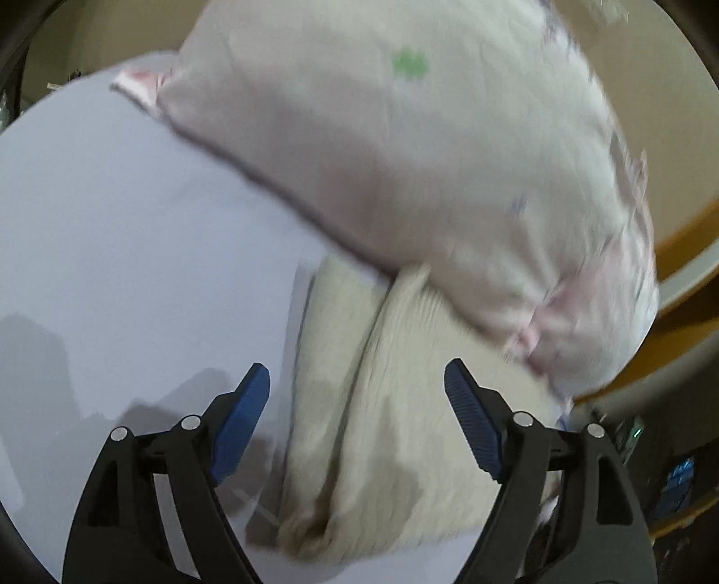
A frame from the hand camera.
What depth does the camera see point column 189, row 360 at? Measure in centimeters. Round it. Number only.
12
Give the depth of the pale lilac bed sheet seen at column 135, row 251 relative to the camera. Measure in centimeters. Round it. Number only.
12
What's the depth of the cream knitted garment seen at column 395, row 418 in this frame? Measure in centimeters. Round it. Number only.
19
From the camera's point of view, is point column 476, row 213 more than 30 cm away? Reply YES or NO.
NO.
